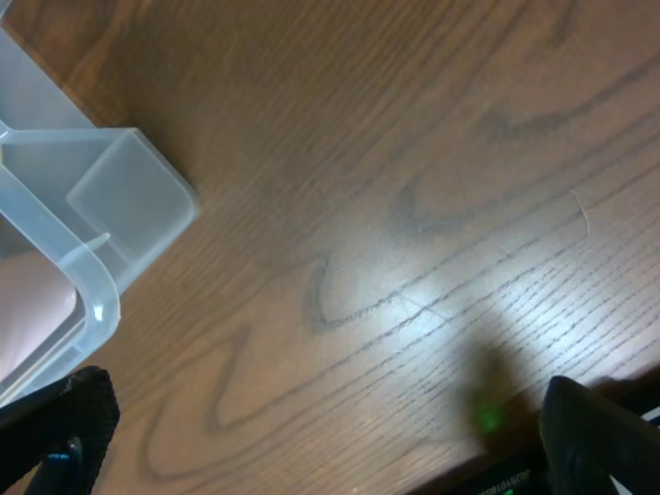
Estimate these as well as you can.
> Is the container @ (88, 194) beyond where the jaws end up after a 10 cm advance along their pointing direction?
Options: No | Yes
Yes
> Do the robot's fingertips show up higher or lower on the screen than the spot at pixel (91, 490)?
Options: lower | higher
higher
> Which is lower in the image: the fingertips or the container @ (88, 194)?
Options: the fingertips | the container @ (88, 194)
the fingertips
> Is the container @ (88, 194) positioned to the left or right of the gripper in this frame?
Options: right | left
left
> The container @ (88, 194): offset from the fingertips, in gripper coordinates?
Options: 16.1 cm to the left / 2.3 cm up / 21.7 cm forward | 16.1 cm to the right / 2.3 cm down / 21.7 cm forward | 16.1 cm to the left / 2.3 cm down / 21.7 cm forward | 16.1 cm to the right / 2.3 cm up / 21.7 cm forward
16.1 cm to the left / 2.3 cm down / 21.7 cm forward
